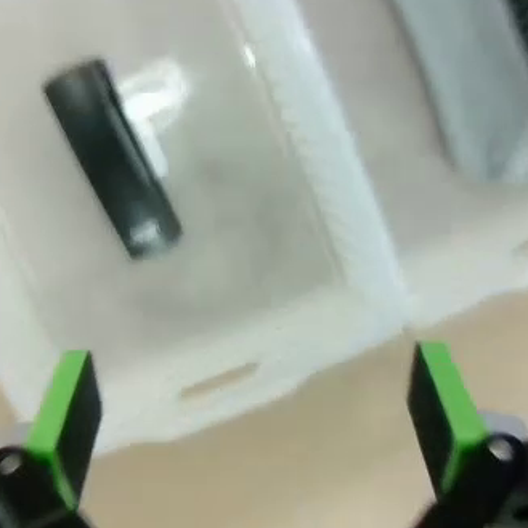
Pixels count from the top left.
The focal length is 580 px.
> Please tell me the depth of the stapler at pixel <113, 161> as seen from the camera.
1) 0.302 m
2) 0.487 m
1) 0.302 m
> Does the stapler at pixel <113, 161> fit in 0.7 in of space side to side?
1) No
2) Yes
1) No
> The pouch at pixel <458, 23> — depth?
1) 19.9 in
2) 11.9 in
2) 11.9 in
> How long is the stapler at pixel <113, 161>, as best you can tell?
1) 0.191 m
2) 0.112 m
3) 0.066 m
2) 0.112 m
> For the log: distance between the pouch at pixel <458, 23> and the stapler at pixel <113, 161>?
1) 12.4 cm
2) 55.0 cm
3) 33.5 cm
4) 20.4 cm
4) 20.4 cm
